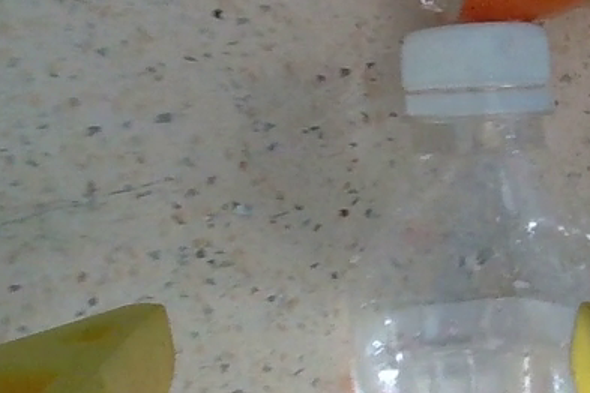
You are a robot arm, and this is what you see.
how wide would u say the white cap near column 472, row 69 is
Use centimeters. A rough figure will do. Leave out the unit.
2
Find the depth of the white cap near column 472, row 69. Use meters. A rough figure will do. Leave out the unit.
0.12
